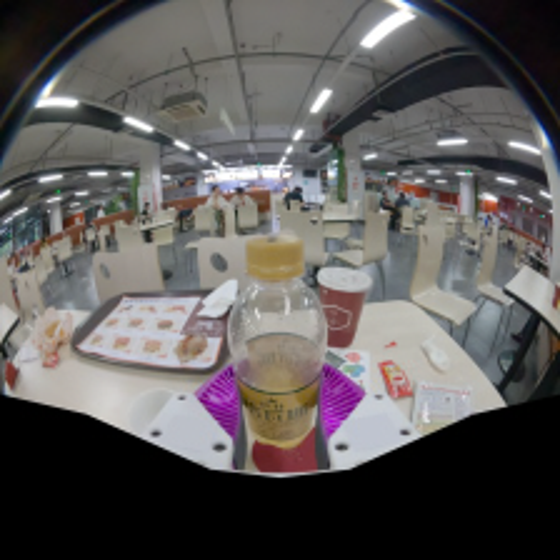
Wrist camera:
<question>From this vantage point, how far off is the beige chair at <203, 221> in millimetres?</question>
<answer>That's 3599 millimeters.</answer>
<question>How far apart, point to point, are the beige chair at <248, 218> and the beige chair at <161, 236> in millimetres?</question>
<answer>Approximately 1616 millimeters.</answer>
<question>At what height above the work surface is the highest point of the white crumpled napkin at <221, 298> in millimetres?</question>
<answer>Its top is 37 millimeters up.</answer>
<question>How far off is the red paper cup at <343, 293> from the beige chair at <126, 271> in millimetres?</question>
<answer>773 millimeters or so.</answer>
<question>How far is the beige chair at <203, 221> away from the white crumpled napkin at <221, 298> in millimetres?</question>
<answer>That's roughly 3515 millimeters.</answer>
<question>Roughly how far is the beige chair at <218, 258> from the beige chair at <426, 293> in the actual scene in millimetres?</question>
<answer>Somewhere around 1288 millimeters.</answer>
